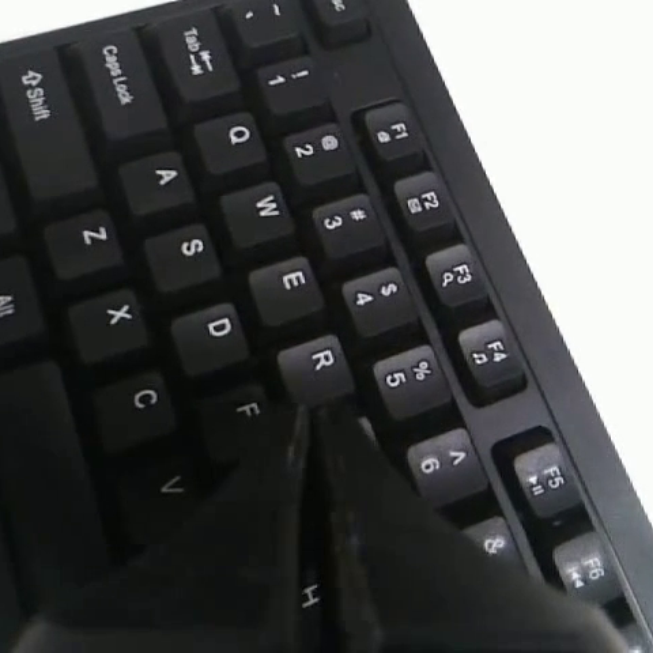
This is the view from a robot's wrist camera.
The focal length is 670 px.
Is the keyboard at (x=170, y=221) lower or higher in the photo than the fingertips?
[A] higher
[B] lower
[A] higher
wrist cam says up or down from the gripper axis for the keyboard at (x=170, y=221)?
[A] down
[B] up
[B] up
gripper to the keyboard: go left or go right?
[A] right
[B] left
[B] left
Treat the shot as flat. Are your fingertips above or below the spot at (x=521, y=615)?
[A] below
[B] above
[B] above
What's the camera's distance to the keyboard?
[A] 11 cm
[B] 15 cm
[B] 15 cm
